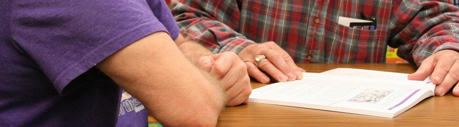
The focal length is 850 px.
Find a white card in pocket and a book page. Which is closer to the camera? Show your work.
White card in pocket: pixel (350, 20), depth ≈ 201.7 cm
Book page: pixel (346, 93), depth ≈ 142.1 cm
Depths: 142.1 < 201.7
Closer to the camera: book page
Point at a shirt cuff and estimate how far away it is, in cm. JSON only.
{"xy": [236, 45], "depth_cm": 180.8}
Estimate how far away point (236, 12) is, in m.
2.033
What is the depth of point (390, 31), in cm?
204.0
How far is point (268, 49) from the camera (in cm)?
168.0
